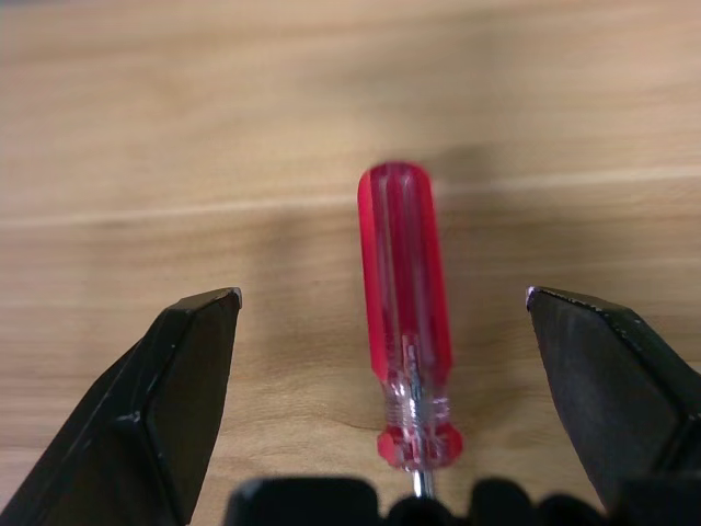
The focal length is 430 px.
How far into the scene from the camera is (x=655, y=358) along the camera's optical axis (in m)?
0.066

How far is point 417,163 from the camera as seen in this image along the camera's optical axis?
0.140 m

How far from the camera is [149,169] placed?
0.154 m

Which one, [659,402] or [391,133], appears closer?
[659,402]

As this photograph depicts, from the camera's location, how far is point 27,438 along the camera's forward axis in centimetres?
13.8

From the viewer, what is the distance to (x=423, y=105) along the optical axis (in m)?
0.144

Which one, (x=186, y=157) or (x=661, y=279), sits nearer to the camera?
(x=661, y=279)

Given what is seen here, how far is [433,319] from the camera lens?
11.4cm

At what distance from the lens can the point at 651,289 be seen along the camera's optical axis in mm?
122

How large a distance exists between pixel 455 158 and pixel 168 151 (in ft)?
0.330

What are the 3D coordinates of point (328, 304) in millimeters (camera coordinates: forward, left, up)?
(132, 7, -12)

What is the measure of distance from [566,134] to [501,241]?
0.042 meters

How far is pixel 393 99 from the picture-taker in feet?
0.480

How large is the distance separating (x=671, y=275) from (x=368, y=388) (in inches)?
3.65

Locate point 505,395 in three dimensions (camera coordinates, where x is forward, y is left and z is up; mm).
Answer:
(116, -42, -35)

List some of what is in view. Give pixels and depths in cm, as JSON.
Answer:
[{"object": "red-handled screwdriver", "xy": [403, 312], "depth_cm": 11.5}]

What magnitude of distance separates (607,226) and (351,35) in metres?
0.108
